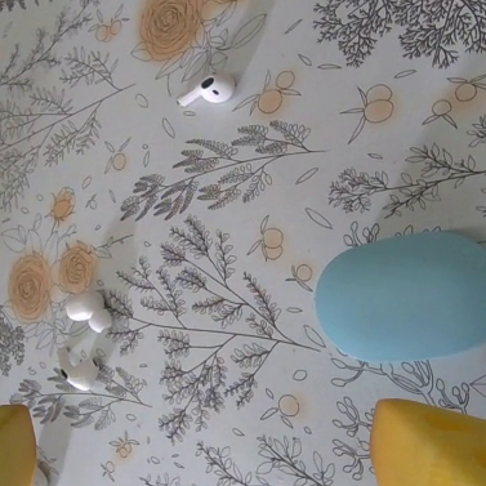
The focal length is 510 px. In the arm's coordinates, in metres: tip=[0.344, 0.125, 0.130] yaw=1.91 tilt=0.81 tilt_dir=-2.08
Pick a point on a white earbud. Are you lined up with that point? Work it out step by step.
White earbud: at (83, 374)
Where the gripper would land if it went straight down: (378, 363)
Offset right in the picture ≈ -0.146 m
Offset up in the picture ≈ -0.011 m
Picture right, in the arm's axes = (cos(yaw), sin(yaw)) = (cos(1.91), sin(1.91)) = (-0.333, 0.943)
Picture up, in the arm's axes = (-sin(yaw), cos(yaw)) = (-0.943, -0.333)
Move = offset right × picture right + offset up × picture up = -0.146 × (-0.333, 0.943) + (-0.011) × (-0.943, -0.333) = (0.059, -0.134) m
Target = tip + move = (0.344, 0.125) + (0.059, -0.134) = (0.403, -0.009) m
Distance to move = √(0.059² + (-0.134)²) = 0.146 m
Lined up (within 0.02 m)? 0.146 ≥ 0.02, so no
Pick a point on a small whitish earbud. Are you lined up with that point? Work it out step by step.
Small whitish earbud: at (214, 88)
Where the gripper would land if it went straight down: (378, 363)
Offset right in the picture ≈ -0.058 m
Offset up in the picture ≈ 0.118 m
Picture right, in the arm's axes = (cos(yaw), sin(yaw)) = (cos(1.91), sin(1.91)) = (-0.333, 0.943)
Picture up, in the arm's axes = (-sin(yaw), cos(yaw)) = (-0.943, -0.333)
Move = offset right × picture right + offset up × picture up = -0.058 × (-0.333, 0.943) + 0.118 × (-0.943, -0.333) = (-0.092, -0.094) m
Target = tip + move = (0.344, 0.125) + (-0.092, -0.094) = (0.252, 0.031) m
Distance to move = √((-0.092)² + (-0.094)²) = 0.132 m
Lined up (within 0.02 m)? 0.132 ≥ 0.02, so no
